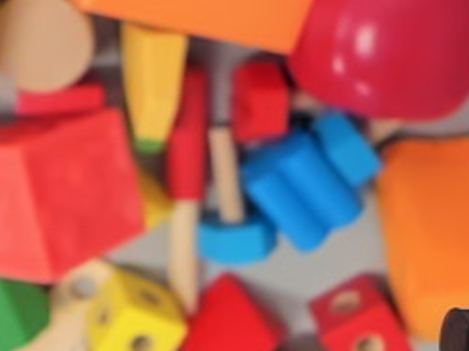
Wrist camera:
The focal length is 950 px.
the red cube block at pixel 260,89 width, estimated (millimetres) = 25
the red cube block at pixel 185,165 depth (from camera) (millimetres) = 409
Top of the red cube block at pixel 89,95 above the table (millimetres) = 32
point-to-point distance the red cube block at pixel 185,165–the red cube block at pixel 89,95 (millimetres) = 56
